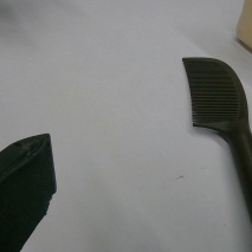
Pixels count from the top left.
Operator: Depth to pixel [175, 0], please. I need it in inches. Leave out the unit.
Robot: 15.3
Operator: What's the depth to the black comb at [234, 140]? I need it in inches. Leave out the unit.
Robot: 7.2
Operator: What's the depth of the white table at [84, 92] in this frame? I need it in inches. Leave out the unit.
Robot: 9.5
